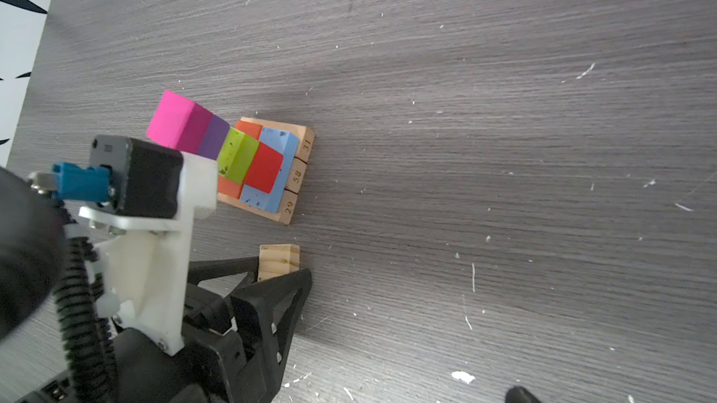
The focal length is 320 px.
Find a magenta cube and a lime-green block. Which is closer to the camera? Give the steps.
Magenta cube: pixel (177, 129), depth ~ 18.2 cm
Lime-green block: pixel (240, 146), depth ~ 20.4 cm
Compare the depths: 18.2 < 20.4
Answer: magenta cube
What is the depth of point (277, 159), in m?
0.236
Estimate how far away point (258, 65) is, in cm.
31.2
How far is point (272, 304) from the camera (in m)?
0.184
